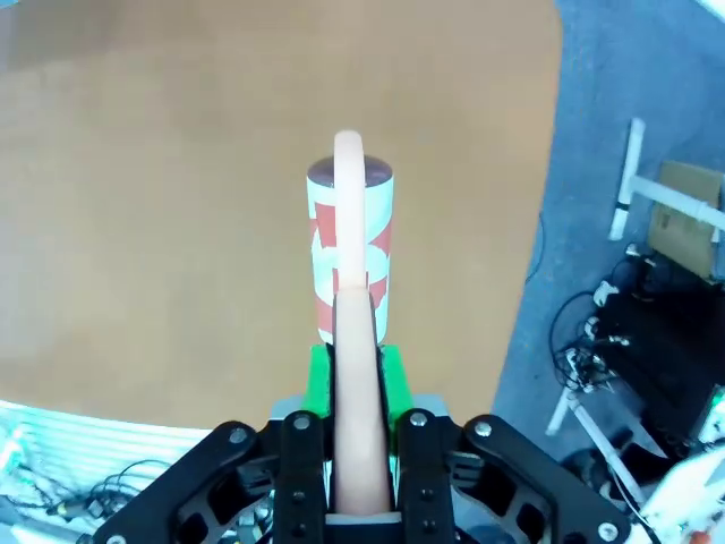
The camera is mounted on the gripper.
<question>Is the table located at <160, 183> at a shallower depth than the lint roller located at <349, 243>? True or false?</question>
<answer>False</answer>
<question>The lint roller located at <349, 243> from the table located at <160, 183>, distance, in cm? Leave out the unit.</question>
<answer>32.3</answer>
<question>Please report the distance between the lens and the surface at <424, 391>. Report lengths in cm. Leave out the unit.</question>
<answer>53.1</answer>
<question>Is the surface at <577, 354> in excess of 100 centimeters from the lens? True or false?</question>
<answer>True</answer>
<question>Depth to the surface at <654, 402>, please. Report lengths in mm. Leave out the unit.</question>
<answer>1127</answer>
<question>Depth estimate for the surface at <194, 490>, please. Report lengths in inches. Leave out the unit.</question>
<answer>3.3</answer>
